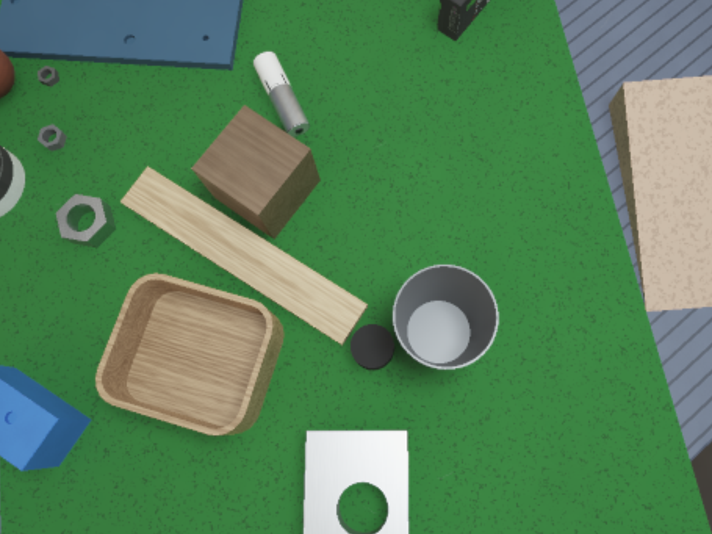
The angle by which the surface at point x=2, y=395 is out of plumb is 89°.
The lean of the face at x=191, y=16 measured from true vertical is 90°.
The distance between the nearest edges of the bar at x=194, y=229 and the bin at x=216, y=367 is 0.3 inches.
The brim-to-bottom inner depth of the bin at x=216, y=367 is 1.5 inches.
